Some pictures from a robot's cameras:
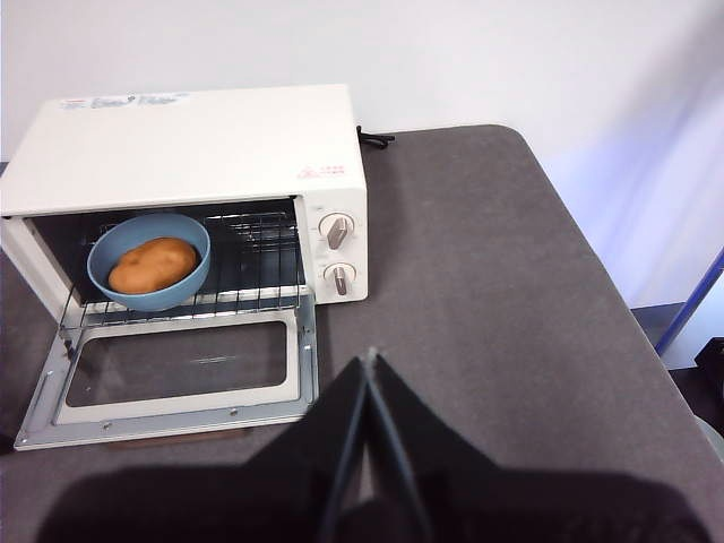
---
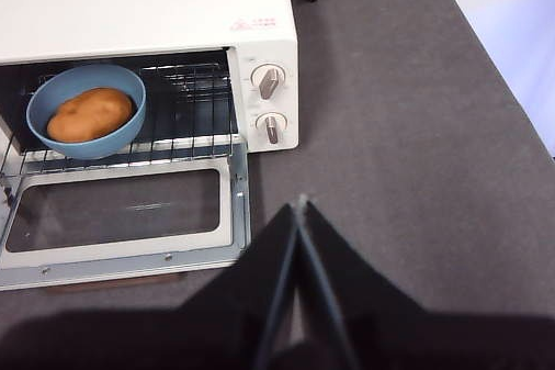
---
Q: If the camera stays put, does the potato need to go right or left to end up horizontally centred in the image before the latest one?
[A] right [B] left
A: A
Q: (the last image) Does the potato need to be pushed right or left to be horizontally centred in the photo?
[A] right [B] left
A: A
